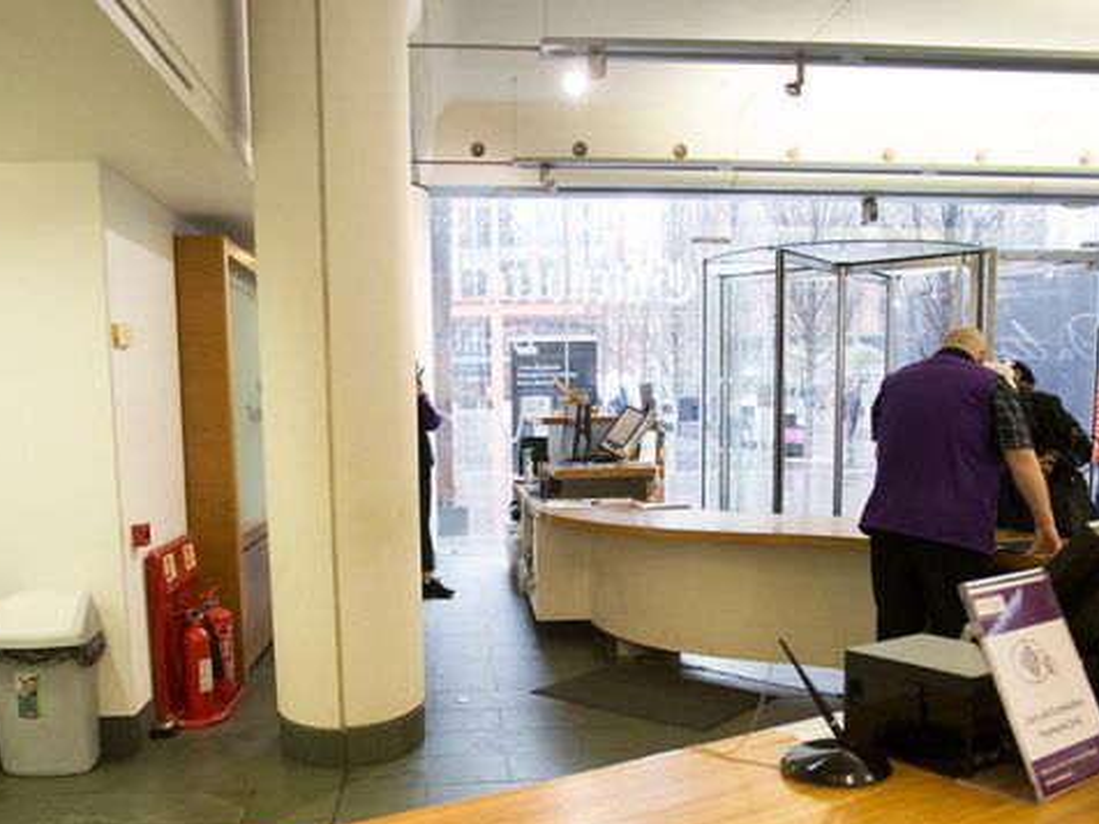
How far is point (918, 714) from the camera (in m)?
1.533
